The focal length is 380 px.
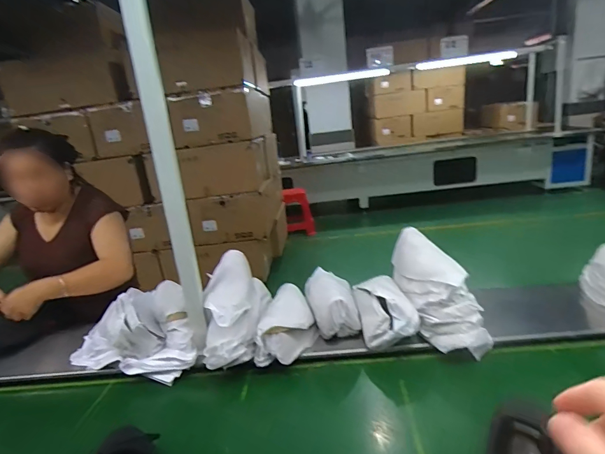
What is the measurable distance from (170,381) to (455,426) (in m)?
0.594

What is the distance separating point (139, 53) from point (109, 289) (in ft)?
2.248

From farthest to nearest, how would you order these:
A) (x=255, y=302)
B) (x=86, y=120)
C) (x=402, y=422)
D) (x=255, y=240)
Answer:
(x=255, y=240) > (x=86, y=120) > (x=255, y=302) > (x=402, y=422)

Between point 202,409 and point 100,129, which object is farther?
point 100,129

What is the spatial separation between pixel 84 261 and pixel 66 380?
1.299 ft

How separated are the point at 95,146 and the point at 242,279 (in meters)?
1.566

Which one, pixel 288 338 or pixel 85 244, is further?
pixel 85 244

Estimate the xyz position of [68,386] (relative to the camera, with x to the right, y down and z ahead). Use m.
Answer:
(-0.530, 0.360, 0.865)

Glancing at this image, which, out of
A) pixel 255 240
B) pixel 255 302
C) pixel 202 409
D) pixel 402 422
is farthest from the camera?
pixel 255 240

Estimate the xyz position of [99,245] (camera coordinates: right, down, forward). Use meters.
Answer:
(-0.578, 0.052, 1.085)

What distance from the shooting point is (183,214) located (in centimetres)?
84.5

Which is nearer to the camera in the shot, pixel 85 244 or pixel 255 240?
pixel 85 244

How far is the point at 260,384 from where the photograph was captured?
82.8cm

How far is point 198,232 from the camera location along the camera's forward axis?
93.92 inches

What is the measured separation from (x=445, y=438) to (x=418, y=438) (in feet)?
0.143

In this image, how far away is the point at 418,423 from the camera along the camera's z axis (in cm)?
68.5

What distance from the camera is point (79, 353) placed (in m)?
0.908

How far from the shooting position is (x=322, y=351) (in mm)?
937

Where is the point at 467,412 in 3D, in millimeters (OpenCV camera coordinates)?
(297, 332, 686)

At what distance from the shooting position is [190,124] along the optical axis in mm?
2171

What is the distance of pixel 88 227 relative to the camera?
112.4cm

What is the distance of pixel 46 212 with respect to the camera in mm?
1011

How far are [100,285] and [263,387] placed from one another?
0.584 metres
